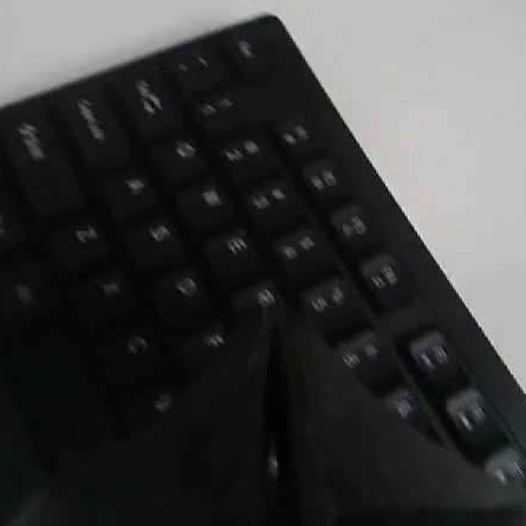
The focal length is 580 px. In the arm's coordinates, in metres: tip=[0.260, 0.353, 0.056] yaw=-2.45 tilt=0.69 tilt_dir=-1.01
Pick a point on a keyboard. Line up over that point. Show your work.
Keyboard: at (90, 229)
Spot straight below the gripper: (251, 391)
Gap right in the image ≈ -0.048 m
Gap up in the image ≈ 0.045 m
Image right, in the arm's axes = (cos(yaw), sin(yaw)) = (cos(-2.45), sin(-2.45)) = (-0.770, -0.638)
Image up, in the arm's axes = (-sin(yaw), cos(yaw)) = (0.638, -0.770)
Move = gap right × image right + gap up × image up = -0.048 × (-0.770, -0.638) + 0.045 × (0.638, -0.770) = (0.066, -0.004) m
New position = tip + move = (0.260, 0.353) + (0.066, -0.004) = (0.326, 0.349) m
Distance to move = √(0.066² + (-0.004)²) = 0.066 m
Lined up already (within 0.02 m)? 0.066 ≥ 0.02, so no
